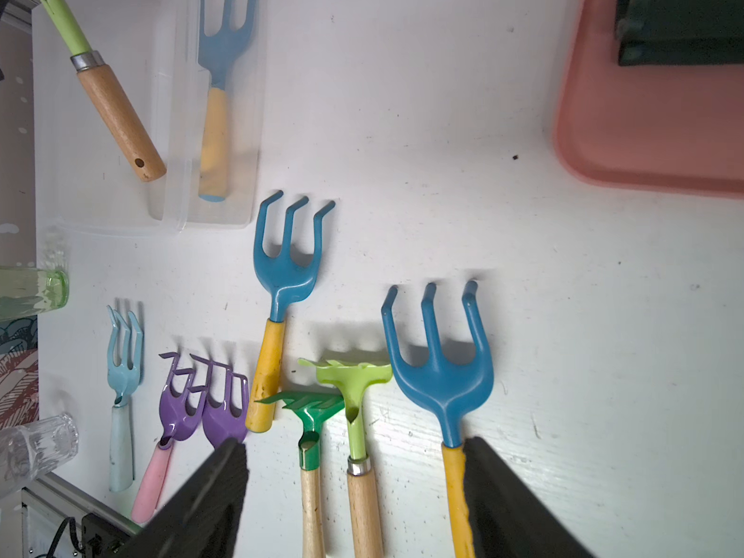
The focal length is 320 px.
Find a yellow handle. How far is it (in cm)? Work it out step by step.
Location: (265, 385)
Edges: (256, 432), (277, 322)
Span in the image = √((277 − 256)² + (432 − 322)²) = 112 px
Physical span ≈ 9.9 cm
Depth = focal length × physical span ÷ span in the image = 320 × 9.9 ÷ 112 = 28.3 cm
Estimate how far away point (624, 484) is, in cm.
20.0
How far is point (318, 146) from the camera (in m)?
0.289
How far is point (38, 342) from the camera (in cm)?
57.1
